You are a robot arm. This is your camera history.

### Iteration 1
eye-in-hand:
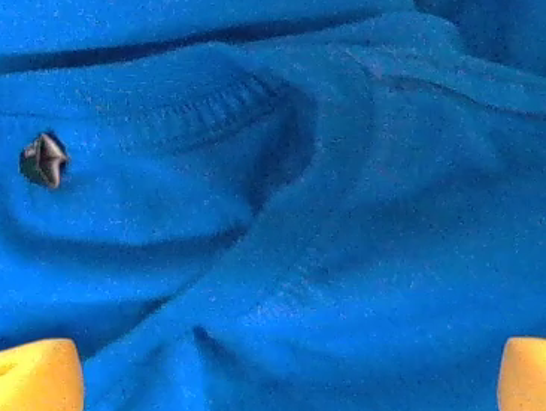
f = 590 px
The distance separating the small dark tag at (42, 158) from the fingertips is 12 cm.

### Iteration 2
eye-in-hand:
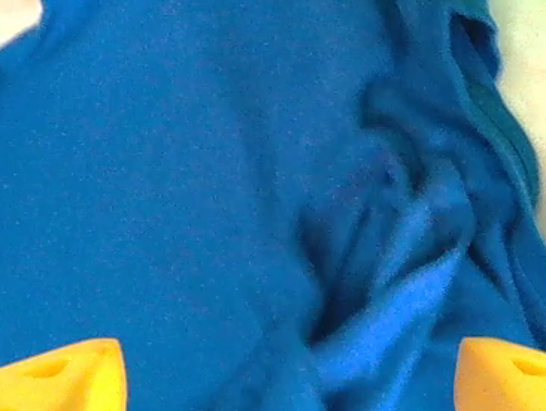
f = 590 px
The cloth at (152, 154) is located 22 cm from the end effector's fingertips.

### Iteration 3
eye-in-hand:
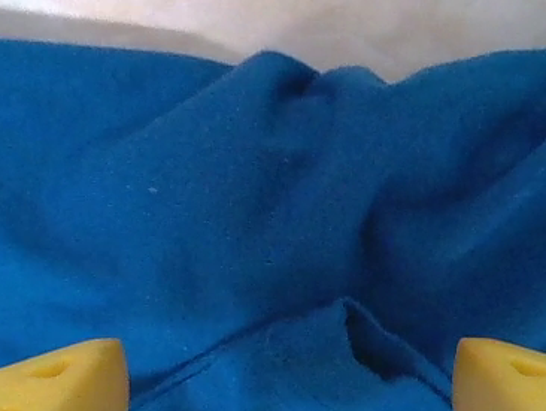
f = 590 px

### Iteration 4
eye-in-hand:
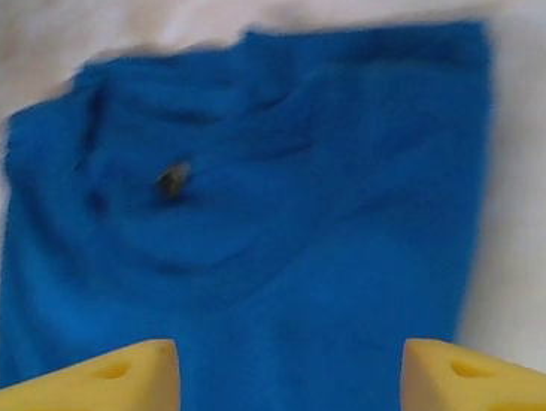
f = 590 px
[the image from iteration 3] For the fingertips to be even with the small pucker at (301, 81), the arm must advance 5 cm.

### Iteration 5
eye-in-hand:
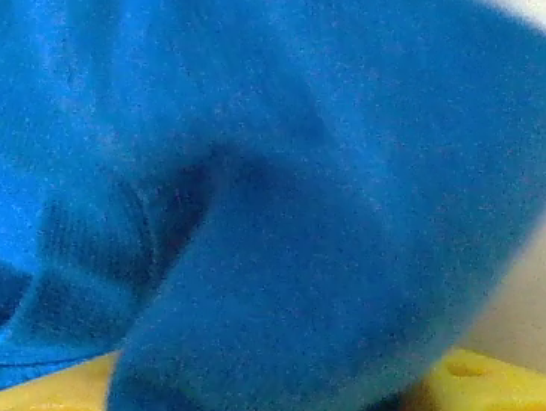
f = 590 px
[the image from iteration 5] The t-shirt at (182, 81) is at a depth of 8 cm.
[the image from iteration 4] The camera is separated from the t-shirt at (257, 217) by 23 cm.
